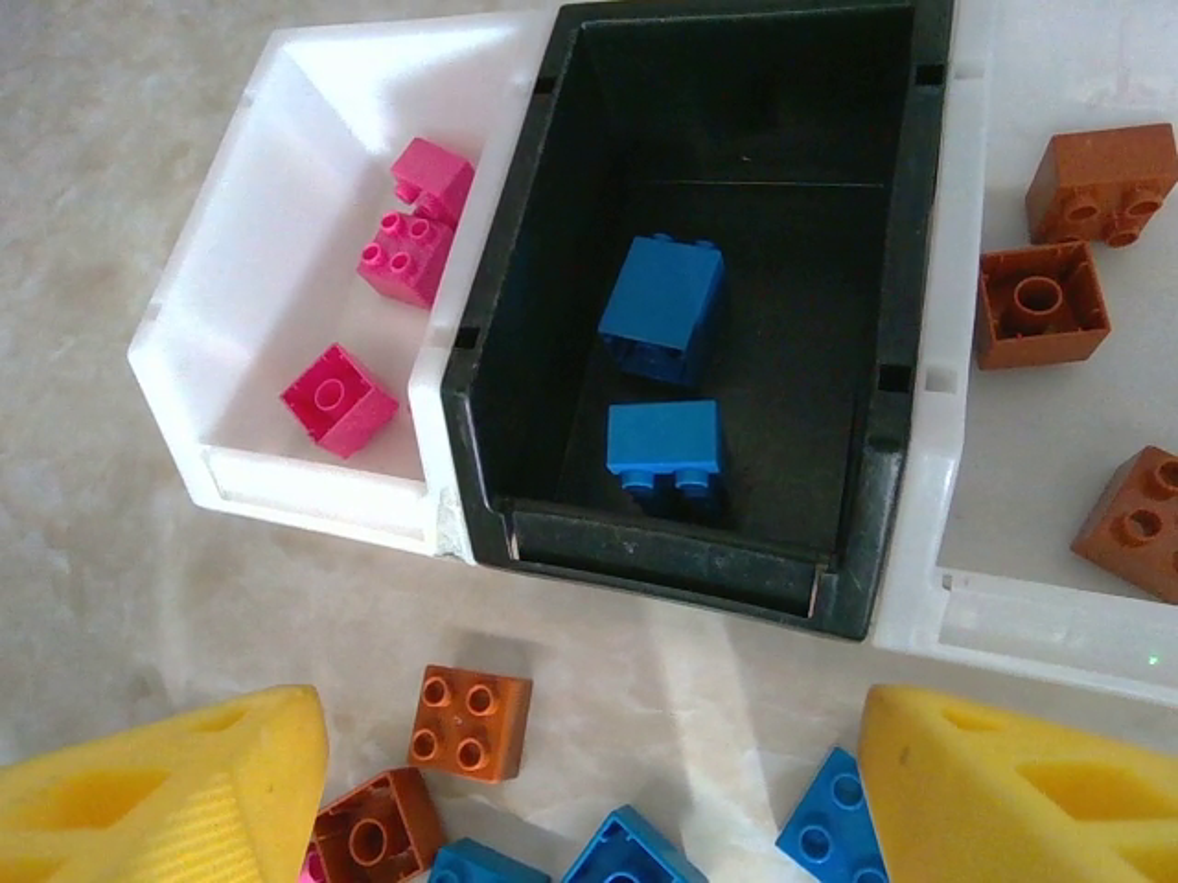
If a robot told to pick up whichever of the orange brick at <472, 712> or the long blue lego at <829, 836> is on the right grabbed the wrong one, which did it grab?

the orange brick

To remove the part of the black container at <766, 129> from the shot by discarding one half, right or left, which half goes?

right

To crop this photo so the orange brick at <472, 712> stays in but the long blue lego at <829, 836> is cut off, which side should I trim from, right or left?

right

